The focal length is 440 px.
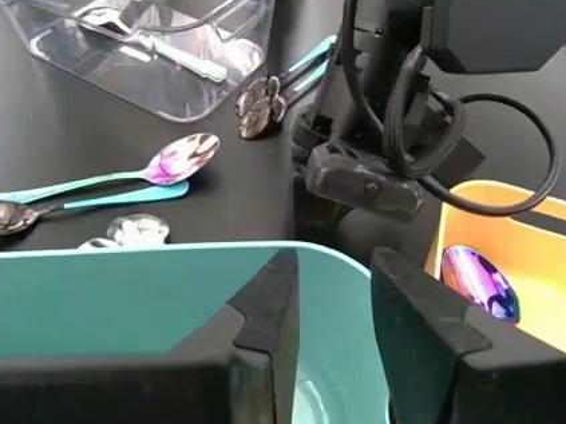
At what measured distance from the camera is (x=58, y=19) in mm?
469

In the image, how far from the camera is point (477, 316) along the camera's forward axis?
7.1 cm

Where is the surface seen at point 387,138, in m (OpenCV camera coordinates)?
(0.051, -0.036, 0.214)

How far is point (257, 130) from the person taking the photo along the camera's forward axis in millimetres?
401

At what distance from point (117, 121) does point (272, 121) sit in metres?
0.145

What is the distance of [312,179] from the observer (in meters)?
0.207

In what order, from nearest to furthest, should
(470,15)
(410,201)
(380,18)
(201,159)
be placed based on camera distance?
(470,15), (410,201), (380,18), (201,159)

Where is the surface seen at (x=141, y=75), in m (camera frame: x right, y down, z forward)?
(-0.144, -0.139, 0.440)

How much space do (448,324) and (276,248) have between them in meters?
0.141

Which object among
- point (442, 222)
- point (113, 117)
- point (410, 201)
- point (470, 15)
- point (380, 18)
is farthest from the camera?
point (113, 117)

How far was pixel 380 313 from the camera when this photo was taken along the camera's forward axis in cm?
9.4

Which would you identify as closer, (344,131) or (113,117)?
(344,131)

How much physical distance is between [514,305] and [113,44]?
1.467 feet

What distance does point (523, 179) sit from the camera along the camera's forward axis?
0.389 metres

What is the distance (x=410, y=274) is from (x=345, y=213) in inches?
7.64

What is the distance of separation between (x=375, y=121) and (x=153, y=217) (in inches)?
7.45

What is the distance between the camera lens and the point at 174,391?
0.036 metres

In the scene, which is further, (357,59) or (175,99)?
(175,99)

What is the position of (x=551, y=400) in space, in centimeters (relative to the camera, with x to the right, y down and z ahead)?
(2.7, 1.9, 4.3)

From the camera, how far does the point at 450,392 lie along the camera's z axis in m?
0.065

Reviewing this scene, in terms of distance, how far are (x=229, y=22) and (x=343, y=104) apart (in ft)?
0.617

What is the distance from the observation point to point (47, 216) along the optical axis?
33.9cm

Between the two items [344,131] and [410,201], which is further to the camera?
[344,131]
